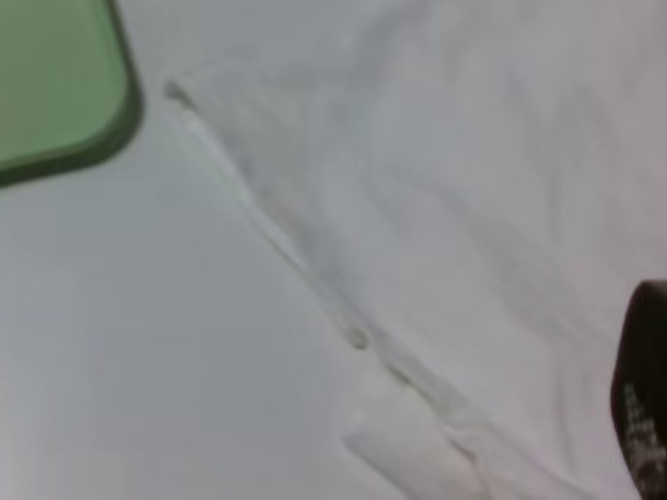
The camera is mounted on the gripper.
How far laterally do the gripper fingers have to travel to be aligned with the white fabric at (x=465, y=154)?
Right by 10.5 cm

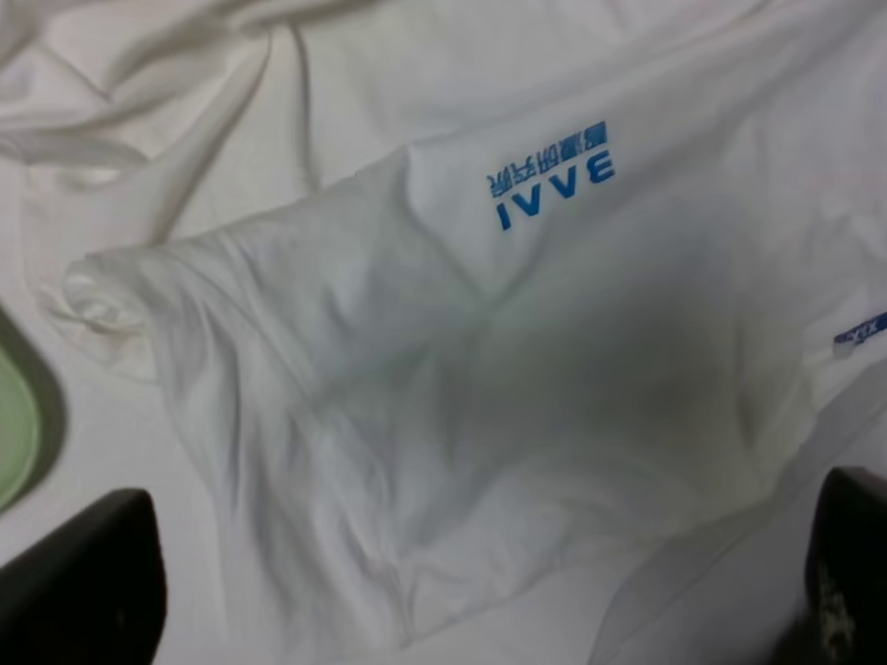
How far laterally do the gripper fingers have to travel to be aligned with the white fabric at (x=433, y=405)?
Left by 0.9 cm

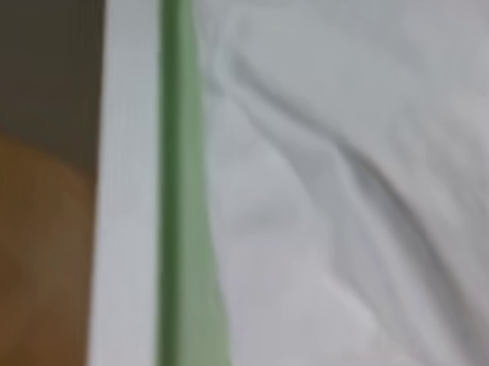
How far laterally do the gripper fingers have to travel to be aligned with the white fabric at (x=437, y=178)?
Right by 7.3 cm

